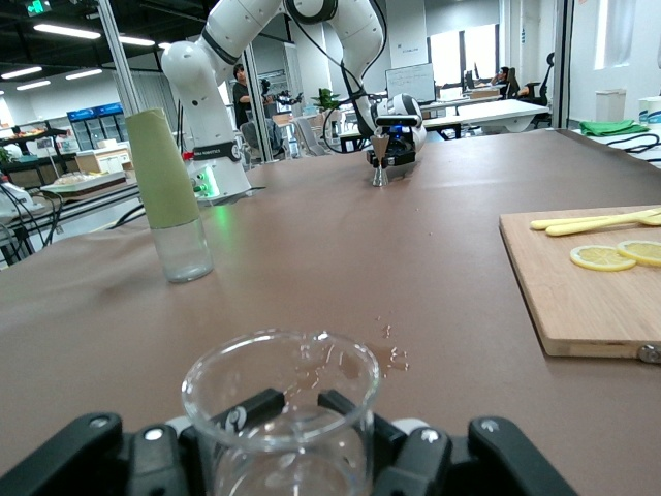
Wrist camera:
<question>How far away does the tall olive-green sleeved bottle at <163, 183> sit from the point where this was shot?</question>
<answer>52.9 cm</answer>
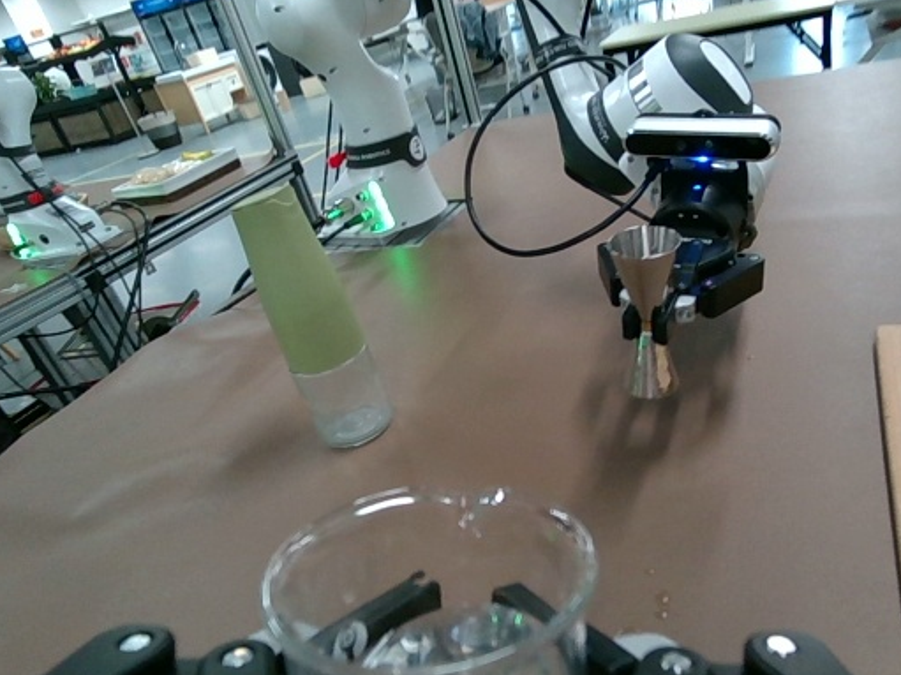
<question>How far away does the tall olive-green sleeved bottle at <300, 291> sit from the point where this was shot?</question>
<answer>55.4 cm</answer>
